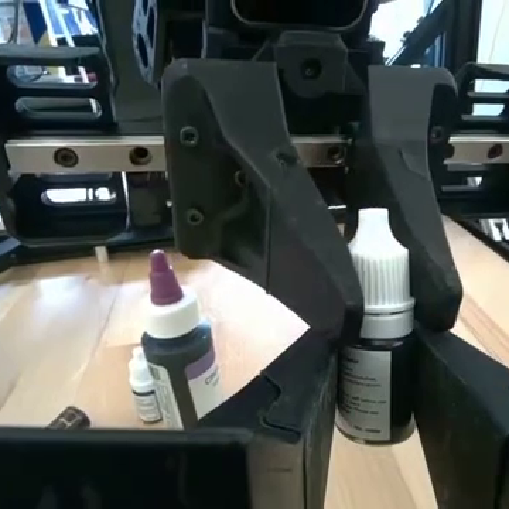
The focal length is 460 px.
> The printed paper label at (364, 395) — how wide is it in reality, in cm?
1.0 centimetres
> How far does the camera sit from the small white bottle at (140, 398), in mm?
269 millimetres
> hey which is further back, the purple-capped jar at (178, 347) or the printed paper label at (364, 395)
The purple-capped jar
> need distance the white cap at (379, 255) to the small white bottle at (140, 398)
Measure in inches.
8.9 inches
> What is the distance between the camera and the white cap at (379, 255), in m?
0.094 metres
